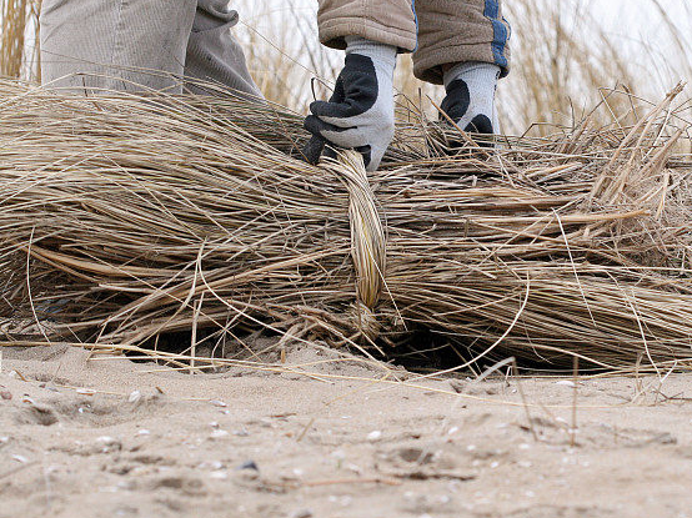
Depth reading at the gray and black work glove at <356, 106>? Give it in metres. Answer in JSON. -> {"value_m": 1.68}
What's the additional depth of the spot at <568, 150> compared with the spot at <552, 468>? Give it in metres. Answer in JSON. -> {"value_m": 0.70}
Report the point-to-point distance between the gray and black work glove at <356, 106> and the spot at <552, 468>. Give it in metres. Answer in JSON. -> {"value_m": 0.60}
